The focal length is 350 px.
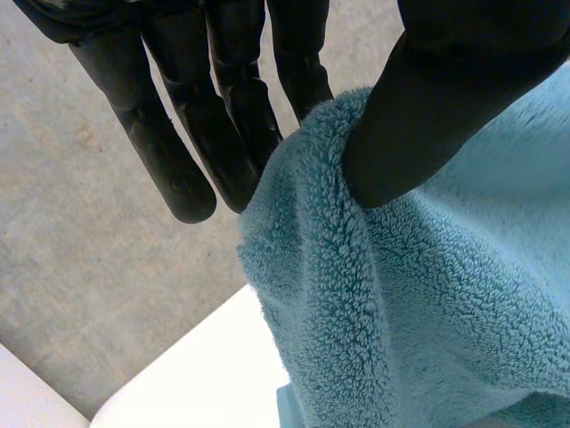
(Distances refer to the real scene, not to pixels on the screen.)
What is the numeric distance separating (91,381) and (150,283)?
20.9 cm

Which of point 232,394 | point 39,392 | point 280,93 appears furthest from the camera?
point 280,93

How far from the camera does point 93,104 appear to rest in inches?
23.89

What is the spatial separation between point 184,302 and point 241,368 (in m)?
0.246

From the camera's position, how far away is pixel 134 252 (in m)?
0.656

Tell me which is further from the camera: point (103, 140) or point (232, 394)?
point (103, 140)

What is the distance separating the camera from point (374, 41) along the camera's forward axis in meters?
0.805

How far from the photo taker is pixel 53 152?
1.942 ft

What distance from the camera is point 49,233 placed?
0.602 meters

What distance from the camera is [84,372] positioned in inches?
25.29

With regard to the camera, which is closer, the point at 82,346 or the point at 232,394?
the point at 232,394

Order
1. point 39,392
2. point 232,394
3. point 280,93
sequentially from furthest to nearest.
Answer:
point 280,93 → point 39,392 → point 232,394

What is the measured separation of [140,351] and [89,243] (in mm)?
230

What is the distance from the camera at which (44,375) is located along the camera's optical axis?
0.618m

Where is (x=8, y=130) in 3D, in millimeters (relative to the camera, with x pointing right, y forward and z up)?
(-453, 566, 141)

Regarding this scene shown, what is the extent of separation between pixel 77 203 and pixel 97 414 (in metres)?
0.386

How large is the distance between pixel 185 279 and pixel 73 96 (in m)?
0.383

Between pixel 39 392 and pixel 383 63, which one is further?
pixel 383 63

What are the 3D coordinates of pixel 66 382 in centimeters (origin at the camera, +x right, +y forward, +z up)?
(-40.1, 63.3, -30.2)

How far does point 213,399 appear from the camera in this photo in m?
0.477

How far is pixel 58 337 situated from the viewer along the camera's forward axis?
622mm

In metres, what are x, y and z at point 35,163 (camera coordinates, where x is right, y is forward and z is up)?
(-0.423, 0.584, 0.090)

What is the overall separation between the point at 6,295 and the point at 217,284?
0.359 meters
